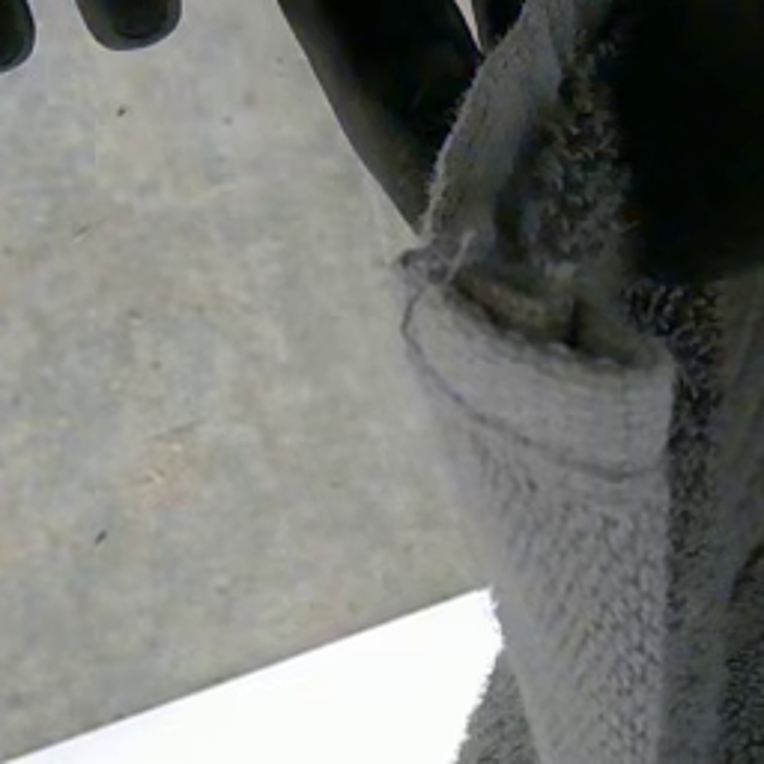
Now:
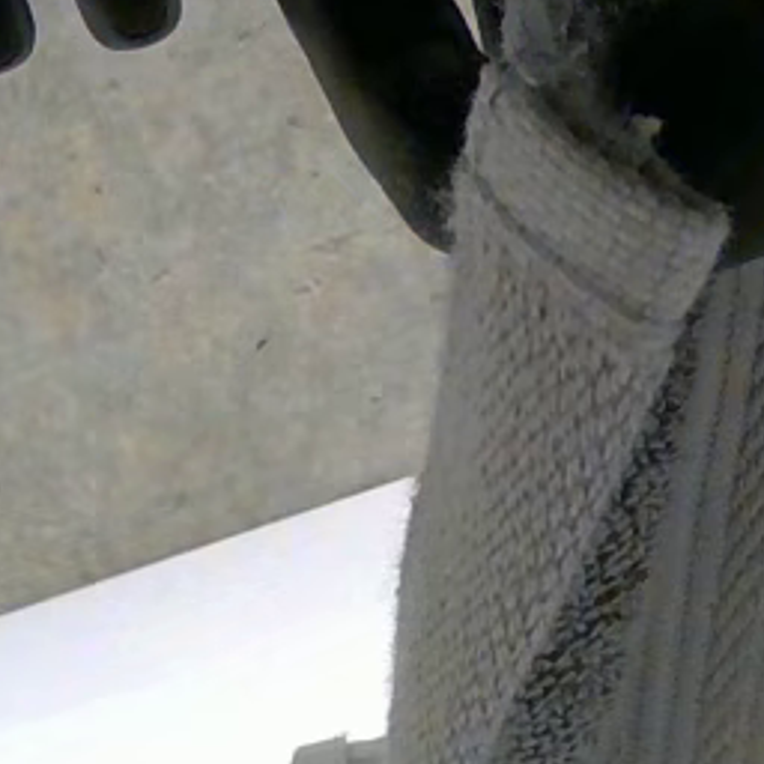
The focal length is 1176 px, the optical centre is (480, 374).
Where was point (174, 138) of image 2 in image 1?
[9, 332]
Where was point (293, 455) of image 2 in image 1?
[136, 650]
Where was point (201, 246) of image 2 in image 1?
[37, 439]
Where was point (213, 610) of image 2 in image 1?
out of view
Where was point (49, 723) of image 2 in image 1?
out of view
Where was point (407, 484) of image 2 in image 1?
[254, 679]
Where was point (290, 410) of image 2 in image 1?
[132, 604]
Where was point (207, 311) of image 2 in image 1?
[43, 505]
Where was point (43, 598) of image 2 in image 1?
out of view
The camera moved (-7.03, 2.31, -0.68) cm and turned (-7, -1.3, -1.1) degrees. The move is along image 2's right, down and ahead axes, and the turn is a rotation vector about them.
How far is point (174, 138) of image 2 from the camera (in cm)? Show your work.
Same point in image 1: (9, 332)
Lens distortion: small
With the camera's turn undone = (9, 332) rotated by (7, 1.3, 1.1) degrees = (36, 179)
Disparity in x = 36 - 174 = -138 px
Pixels from centre = 36 - 480 = -444 px
Depth = (focal length * move right - pixels from centre * move ahead) / disparity = (1176 * (-7.03) - (-444) * (-0.68)) / (-138) = (-8267.28 - 301.92) / (-138) = -8569.2 / (-138) = 62.1 cm
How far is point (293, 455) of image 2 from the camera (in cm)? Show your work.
Same point in image 1: (136, 650)
Lens distortion: small
With the camera's turn undone = (136, 650) rotated by (7, 1.3, 1.1) degrees = (168, 495)
Disparity in x = 168 - 293 = -125 px
Pixels from centre = 168 - 480 = -312 px
Depth = (focal length * move right - pixels from centre * move ahead) / disparity = (1176 * (-7.03) - (-312) * (-0.68)) / (-125) = (-8267.28 - 212.16) / (-125) = -8479.44 / (-125) = 67.8 cm
